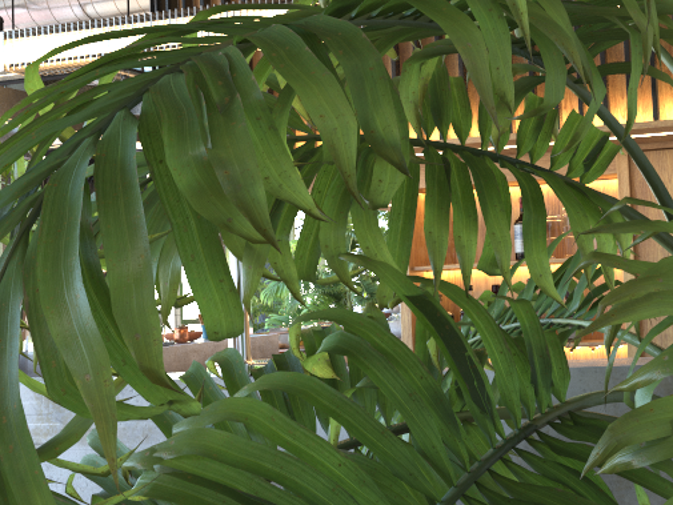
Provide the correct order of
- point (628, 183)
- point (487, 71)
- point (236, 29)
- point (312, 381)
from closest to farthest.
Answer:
point (487, 71) < point (236, 29) < point (312, 381) < point (628, 183)

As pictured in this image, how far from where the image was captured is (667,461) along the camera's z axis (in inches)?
61.3

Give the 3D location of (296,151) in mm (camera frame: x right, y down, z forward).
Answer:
(-59, -153, 1802)

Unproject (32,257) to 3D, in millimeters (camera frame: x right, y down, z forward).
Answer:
(-230, 3, 950)

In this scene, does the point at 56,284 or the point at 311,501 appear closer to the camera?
the point at 56,284

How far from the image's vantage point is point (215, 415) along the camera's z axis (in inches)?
55.4

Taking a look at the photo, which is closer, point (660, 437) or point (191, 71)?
point (660, 437)

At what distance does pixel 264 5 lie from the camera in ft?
4.60

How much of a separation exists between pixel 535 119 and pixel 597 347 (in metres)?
3.53

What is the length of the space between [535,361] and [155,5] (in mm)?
4392

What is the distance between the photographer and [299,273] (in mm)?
1786

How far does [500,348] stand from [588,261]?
1.44 feet

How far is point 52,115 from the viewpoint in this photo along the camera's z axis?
1143 mm

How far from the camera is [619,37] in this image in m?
1.54

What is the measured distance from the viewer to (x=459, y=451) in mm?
1471

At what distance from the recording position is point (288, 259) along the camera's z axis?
66.9 inches

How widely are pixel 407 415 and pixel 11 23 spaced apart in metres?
8.31

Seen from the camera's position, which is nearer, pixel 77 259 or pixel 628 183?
pixel 77 259

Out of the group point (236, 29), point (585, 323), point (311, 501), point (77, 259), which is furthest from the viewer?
point (585, 323)

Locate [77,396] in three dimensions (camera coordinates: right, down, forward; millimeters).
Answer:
(-186, 105, 909)

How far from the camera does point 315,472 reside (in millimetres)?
1352

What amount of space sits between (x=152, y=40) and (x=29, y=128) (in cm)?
16

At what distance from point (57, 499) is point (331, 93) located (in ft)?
3.87
